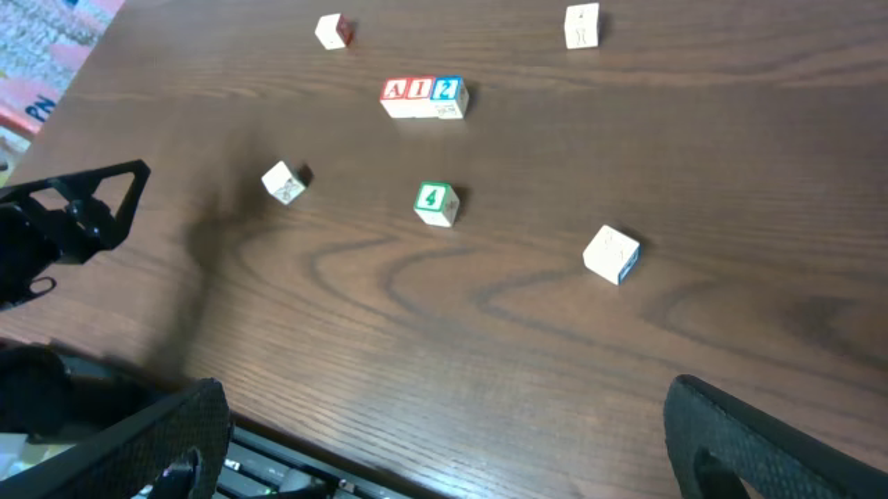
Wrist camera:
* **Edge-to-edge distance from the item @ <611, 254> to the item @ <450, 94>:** 20.0 centimetres
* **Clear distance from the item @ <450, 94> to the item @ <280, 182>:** 16.6 centimetres
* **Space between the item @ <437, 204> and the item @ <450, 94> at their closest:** 9.4 centimetres
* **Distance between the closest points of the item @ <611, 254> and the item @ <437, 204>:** 12.8 centimetres
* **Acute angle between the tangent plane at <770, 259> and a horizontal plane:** 0 degrees
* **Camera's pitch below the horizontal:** 60 degrees
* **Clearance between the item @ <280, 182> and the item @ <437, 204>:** 15.8 centimetres
